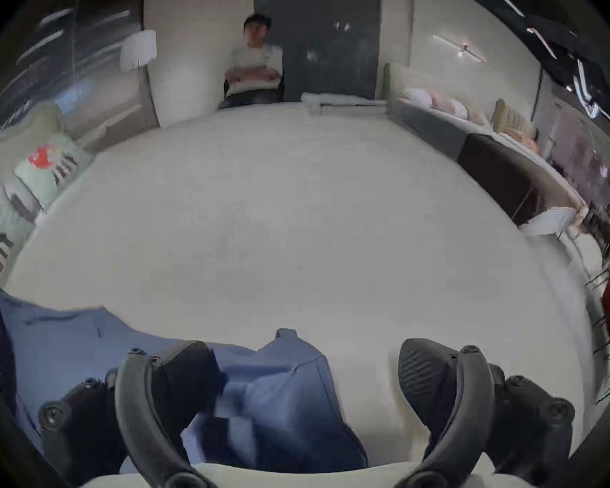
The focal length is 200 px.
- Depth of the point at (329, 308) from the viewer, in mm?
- approx. 144 millimetres
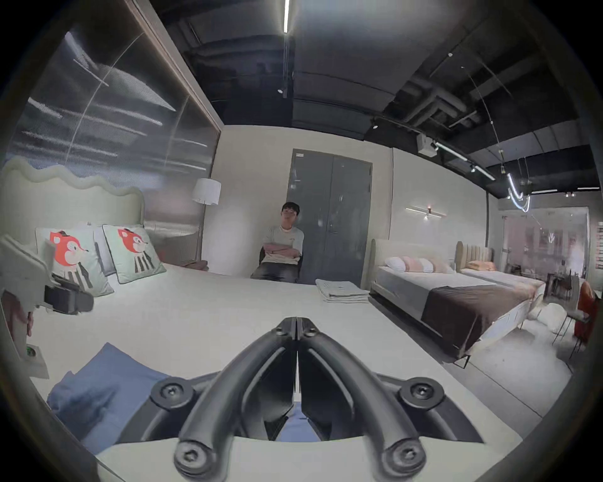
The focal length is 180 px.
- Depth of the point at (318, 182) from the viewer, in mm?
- approx. 2841 millimetres
